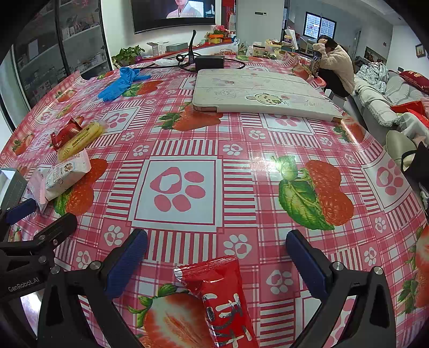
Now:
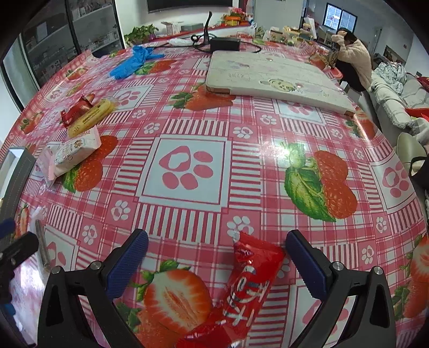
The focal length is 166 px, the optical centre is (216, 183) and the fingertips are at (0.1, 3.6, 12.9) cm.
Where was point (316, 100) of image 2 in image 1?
[302, 110]
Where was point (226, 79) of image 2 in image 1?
[212, 98]
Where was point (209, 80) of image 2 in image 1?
[196, 99]
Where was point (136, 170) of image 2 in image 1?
[128, 193]
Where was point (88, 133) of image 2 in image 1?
[77, 157]
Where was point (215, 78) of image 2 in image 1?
[201, 97]
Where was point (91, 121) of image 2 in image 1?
[80, 144]
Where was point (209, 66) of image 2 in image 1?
[195, 85]
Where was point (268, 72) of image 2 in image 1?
[253, 87]
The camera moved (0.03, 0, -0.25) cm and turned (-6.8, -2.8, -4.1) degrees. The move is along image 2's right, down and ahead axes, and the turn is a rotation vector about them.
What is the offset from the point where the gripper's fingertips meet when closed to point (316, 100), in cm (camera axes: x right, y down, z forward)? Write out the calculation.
Same point in image 1: (302, 110)
Lens distortion: too large to triangulate
Estimated depth ~ 18.2 cm
Right of the camera ~ 14.2 cm
Down from the camera ~ -11.8 cm
From the fingertips = (right, down, depth) - fingertips = (14.2, -11.8, 18.2) - (0.1, 3.6, 12.9) = (14.1, -15.4, 5.3) cm
Is that point where the fingertips would close? no
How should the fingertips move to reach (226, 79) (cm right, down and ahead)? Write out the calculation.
Same point in image 1: (212, 98)
Lens distortion: too large to triangulate
Estimated depth ~ 19.5 cm
Right of the camera ~ 1.4 cm
Down from the camera ~ -14.1 cm
From the fingertips = (right, down, depth) - fingertips = (1.4, -14.1, 19.5) - (0.1, 3.6, 12.9) = (1.3, -17.7, 6.6) cm
Is that point where the fingertips would close? no
